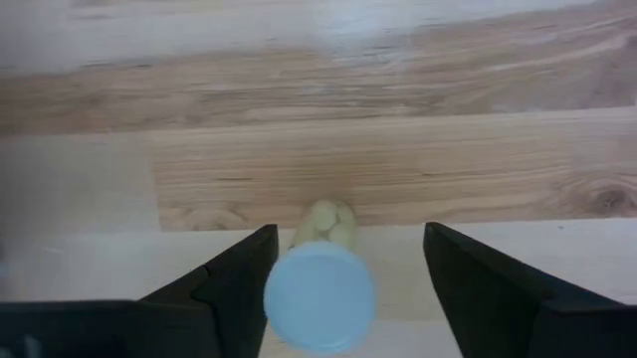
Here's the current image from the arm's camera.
estimated depth of the point at (390, 185): 13.0 cm
the point at (325, 73) observed depth: 12.3 cm
distance between the point at (325, 73) and the point at (438, 232): 7.1 cm
